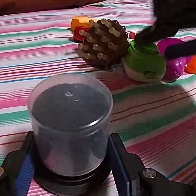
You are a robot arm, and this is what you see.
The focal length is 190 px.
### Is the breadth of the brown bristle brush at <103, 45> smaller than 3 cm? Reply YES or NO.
NO

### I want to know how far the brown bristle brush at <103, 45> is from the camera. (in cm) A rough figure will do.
21 cm

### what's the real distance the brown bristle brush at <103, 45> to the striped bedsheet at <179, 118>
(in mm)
119 mm

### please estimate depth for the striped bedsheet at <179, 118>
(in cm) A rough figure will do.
16 cm

